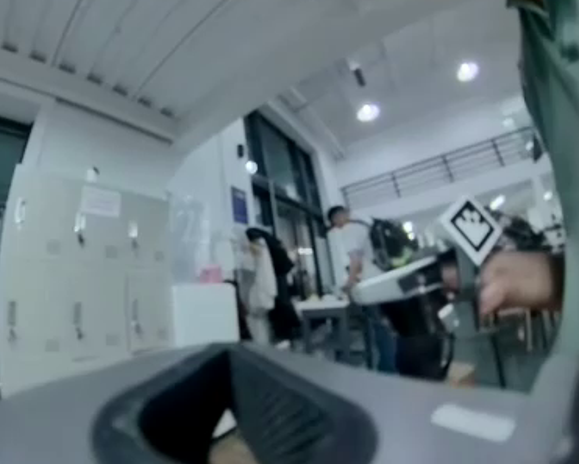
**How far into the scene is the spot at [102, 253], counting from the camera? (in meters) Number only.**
0.90

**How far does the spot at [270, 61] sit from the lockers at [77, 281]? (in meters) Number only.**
1.80

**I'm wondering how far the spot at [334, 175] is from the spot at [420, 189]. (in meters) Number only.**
2.54

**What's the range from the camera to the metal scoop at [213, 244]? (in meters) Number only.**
not in this picture

